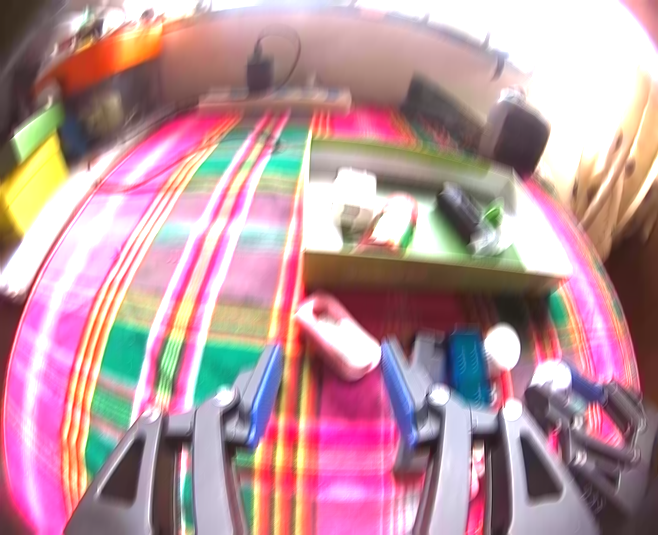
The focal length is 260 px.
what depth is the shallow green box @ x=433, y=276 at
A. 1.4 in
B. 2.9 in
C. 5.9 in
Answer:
C.
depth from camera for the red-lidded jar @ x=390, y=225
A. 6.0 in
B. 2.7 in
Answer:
A.
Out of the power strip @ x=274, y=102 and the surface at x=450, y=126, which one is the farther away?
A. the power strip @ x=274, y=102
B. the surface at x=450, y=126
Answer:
B.
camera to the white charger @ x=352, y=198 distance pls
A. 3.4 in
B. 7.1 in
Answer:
B.
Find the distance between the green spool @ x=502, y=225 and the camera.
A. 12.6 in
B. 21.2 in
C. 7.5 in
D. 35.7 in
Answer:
C.
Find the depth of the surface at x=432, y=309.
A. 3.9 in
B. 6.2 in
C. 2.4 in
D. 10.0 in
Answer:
B.
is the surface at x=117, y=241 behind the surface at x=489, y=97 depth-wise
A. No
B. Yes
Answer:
A.
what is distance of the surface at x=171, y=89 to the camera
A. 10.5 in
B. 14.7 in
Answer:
B.
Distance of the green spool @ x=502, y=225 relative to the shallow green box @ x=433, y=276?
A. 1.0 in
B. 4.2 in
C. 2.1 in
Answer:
B.
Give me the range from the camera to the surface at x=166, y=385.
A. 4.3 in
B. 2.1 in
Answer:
A.
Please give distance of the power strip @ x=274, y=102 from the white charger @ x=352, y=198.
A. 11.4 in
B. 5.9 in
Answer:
A.
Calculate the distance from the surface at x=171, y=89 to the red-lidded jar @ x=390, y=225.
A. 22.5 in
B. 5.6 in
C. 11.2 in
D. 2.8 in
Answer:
A.
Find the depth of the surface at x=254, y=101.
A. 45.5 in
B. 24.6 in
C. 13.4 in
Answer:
C.
